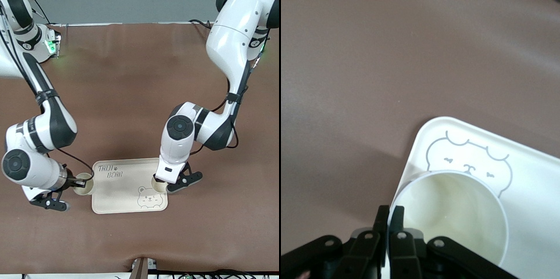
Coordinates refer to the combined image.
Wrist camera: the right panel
distance camera the point at <415, 18> -> 26.2 cm.
If you stretched a string from the tray at <548, 191> straight to the point at <301, 175>, how long would it be? -> 27.8 cm.
What distance separates the point at <418, 123> from the camera? -> 25.5 cm.
how far between the point at <415, 18> and the point at <423, 143> -> 14.5 cm.
What's the distance to the tray at <548, 191> from the camera position? -> 26.7 cm.
Let me know the depth of the point at <309, 222>. -> 23.2 cm.
